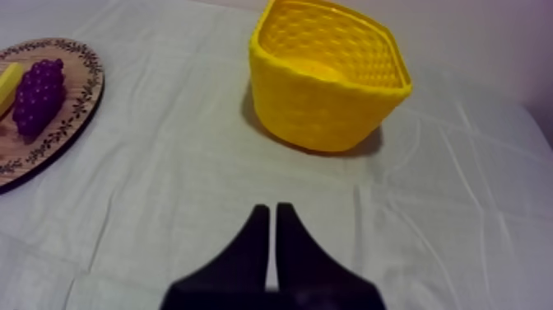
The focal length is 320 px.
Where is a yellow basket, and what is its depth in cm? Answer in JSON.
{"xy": [331, 80], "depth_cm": 28.5}
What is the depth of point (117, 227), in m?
0.253
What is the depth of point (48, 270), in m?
0.206
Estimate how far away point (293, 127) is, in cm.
34.1
